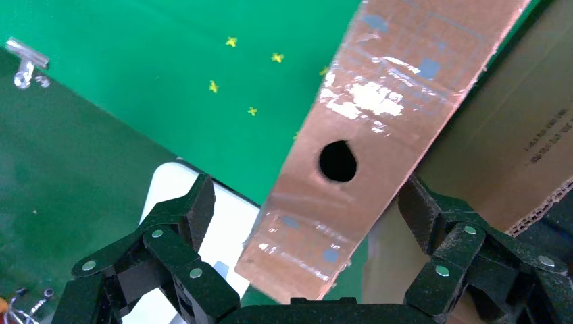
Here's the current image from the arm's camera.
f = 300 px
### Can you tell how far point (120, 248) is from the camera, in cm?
9.5

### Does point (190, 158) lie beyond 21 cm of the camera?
Yes

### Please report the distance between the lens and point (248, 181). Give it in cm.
43.6

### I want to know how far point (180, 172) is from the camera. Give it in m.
0.463

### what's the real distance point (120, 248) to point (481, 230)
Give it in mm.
122

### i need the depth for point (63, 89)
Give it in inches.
18.4

